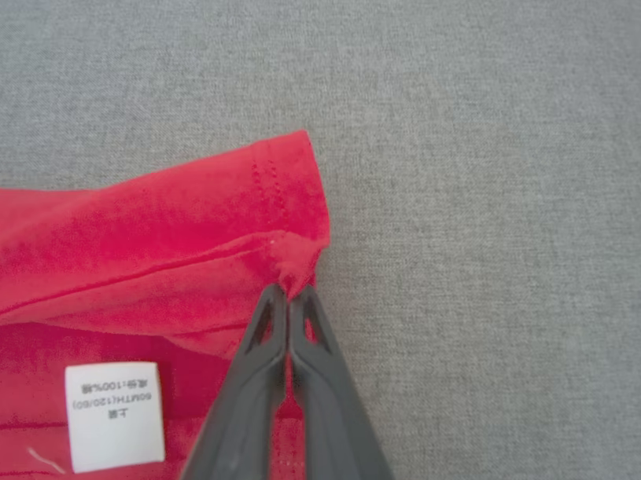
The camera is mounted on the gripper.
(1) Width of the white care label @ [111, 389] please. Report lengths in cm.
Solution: 2.7cm
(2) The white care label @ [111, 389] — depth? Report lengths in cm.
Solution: 11.2cm
